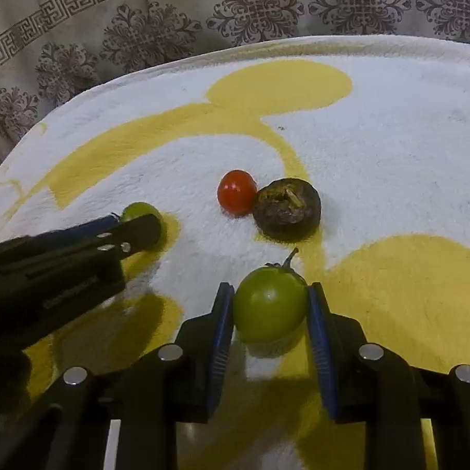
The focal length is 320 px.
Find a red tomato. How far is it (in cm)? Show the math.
Position in the image: (238, 190)
Edges: (230, 213), (244, 170)
Size in the image = sqrt((244 - 230)**2 + (213 - 170)**2) = 45 px
Actual size ~ 2.8 cm
Depth = focal length * actual size / size in the image = 320 * 2.8 / 45 = 19.9 cm
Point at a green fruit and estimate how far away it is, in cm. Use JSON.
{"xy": [269, 300], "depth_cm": 11.2}
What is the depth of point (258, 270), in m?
0.121
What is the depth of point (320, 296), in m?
0.110
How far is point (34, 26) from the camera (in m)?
0.370
